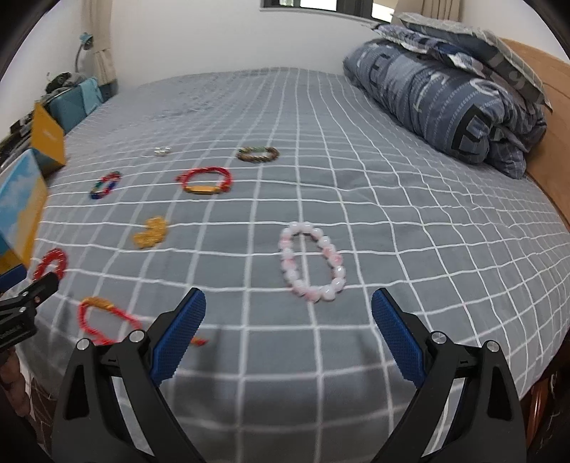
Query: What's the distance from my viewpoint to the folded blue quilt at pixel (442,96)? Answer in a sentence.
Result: From the lens, the folded blue quilt at pixel (442,96) is about 35.1 cm away.
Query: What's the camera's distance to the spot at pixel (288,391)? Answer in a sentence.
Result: The spot at pixel (288,391) has a depth from the camera of 11.0 cm.
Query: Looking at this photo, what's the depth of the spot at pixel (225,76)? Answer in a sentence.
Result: The distance between the lens and the spot at pixel (225,76) is 86.6 cm.
